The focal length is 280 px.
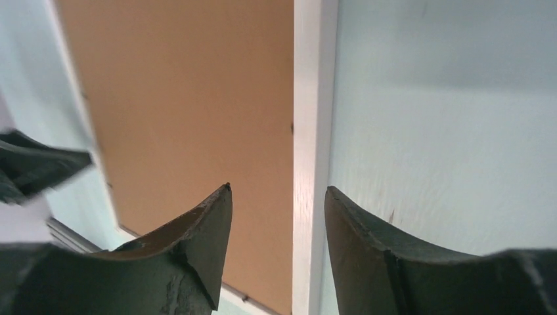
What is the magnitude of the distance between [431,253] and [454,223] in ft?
0.48

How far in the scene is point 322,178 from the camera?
22.8cm

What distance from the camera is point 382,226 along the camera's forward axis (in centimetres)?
9.1

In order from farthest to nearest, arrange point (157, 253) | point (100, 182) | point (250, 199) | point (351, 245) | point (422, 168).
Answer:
point (100, 182) → point (250, 199) → point (422, 168) → point (351, 245) → point (157, 253)

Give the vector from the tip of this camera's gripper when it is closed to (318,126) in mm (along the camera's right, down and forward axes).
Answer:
(29, -40, 59)

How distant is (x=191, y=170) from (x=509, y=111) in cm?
26.6

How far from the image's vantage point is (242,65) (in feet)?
0.71

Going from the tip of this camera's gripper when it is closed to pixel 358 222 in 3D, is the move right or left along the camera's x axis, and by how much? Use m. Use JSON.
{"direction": "right", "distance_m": 0.027}

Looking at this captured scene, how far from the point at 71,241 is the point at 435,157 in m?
0.84

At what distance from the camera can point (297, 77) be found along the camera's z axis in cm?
19.8

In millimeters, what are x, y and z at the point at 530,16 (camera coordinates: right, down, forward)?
(118, -67, 133)

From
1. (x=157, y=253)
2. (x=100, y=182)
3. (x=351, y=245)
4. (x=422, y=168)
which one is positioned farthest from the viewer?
(x=100, y=182)

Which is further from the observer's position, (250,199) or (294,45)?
(250,199)

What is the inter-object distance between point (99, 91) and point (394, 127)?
0.34m

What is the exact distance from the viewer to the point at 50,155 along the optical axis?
0.35 meters

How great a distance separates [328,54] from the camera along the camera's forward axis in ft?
0.62

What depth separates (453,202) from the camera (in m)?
0.18

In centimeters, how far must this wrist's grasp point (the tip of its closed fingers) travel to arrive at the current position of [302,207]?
10.1

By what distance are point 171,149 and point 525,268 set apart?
31.0 cm

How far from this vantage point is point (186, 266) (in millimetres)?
76

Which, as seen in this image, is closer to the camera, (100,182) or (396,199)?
(396,199)

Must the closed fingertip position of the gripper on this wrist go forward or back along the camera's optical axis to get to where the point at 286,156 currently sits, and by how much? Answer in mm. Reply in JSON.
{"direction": "forward", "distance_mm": 80}

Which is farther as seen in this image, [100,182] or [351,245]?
[100,182]

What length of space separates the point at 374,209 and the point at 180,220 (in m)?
0.16

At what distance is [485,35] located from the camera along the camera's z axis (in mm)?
143

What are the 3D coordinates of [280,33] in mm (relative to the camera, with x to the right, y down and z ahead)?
(0, -85, 193)

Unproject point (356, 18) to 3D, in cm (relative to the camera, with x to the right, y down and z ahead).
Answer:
(4.6, -8.6, 17.4)
